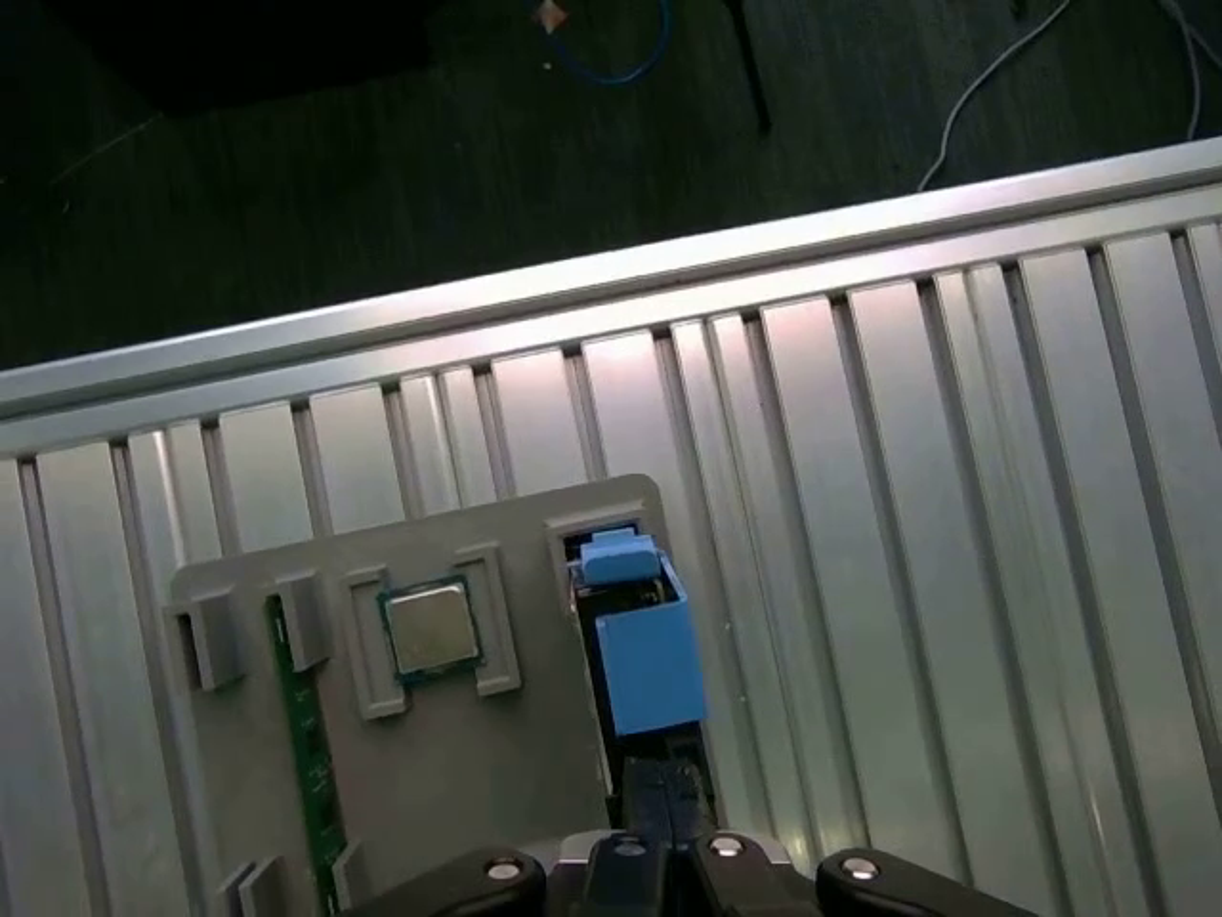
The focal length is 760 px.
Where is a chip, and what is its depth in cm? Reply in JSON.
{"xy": [430, 633], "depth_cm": 29.8}
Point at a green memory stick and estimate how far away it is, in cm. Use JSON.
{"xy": [302, 734], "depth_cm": 28.9}
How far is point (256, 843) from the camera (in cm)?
30.4
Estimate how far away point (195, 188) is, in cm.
113.6
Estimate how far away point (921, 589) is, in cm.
32.4
